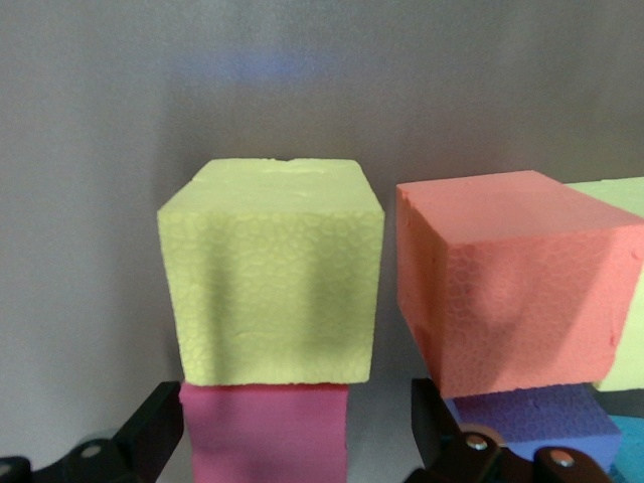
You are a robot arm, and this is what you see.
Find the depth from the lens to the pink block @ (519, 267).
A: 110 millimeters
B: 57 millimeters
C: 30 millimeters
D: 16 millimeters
A

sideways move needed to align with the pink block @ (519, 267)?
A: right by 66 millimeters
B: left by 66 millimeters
A

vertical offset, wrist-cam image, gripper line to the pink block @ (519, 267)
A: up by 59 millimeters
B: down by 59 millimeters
A

